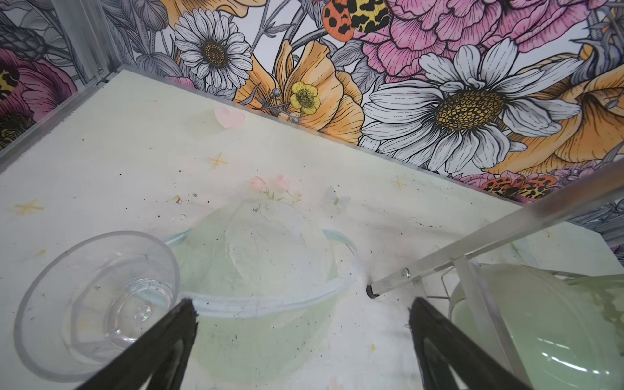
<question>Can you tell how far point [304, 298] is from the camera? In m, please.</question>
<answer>The distance between the lens and point [304, 298] is 0.263 m.</answer>
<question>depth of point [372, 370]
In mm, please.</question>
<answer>Point [372, 370] is at a depth of 245 mm.</answer>
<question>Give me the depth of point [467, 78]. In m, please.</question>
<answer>In camera coordinates, point [467, 78] has a depth of 0.347 m.</answer>
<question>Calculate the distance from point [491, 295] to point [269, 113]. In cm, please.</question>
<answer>In the real scene, point [491, 295] and point [269, 113] are separated by 41.5 cm, point to point.</answer>
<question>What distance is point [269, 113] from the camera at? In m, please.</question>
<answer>In camera coordinates, point [269, 113] has a depth of 0.447 m.</answer>
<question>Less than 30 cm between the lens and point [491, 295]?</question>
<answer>Yes.</answer>
